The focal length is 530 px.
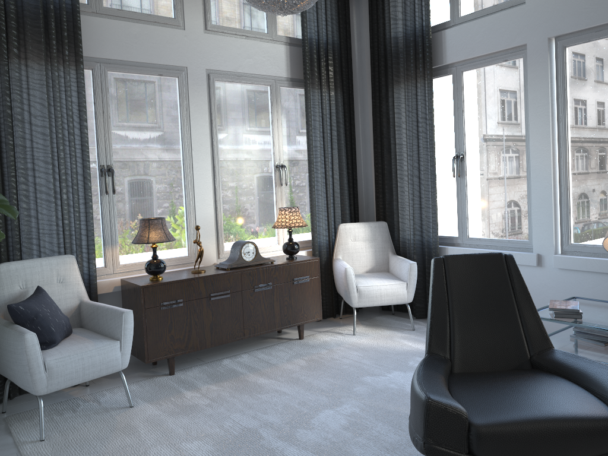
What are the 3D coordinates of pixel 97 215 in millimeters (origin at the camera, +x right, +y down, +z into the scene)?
(-1389, 60, 3531)

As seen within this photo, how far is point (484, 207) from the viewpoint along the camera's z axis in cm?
411

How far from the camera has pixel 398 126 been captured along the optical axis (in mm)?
4547

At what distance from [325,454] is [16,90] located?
264 centimetres

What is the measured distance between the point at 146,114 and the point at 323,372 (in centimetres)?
214

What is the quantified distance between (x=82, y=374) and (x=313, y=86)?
9.33 ft

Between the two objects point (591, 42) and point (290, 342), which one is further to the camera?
point (290, 342)

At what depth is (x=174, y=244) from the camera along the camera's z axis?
12.7 feet

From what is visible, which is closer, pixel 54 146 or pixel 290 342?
pixel 54 146

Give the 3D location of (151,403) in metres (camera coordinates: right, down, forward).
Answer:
(-0.85, 1.09, 2.92)

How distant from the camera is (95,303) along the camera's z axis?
3109 mm

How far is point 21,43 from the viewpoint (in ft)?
10.3

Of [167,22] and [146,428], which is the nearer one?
[146,428]

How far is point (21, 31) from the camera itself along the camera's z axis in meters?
3.14

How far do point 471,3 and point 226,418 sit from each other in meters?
3.44

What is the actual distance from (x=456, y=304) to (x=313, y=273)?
5.85ft

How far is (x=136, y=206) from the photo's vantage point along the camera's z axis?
12.1 ft

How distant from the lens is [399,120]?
14.9 feet

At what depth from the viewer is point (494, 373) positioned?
2.20 meters

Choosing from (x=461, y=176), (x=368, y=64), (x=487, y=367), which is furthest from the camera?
(x=368, y=64)

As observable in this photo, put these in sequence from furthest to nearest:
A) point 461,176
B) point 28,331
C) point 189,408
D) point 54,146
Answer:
point 461,176, point 54,146, point 189,408, point 28,331

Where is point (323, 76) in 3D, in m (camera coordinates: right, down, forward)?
(0.17, -1.12, 4.51)

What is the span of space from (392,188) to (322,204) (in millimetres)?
658
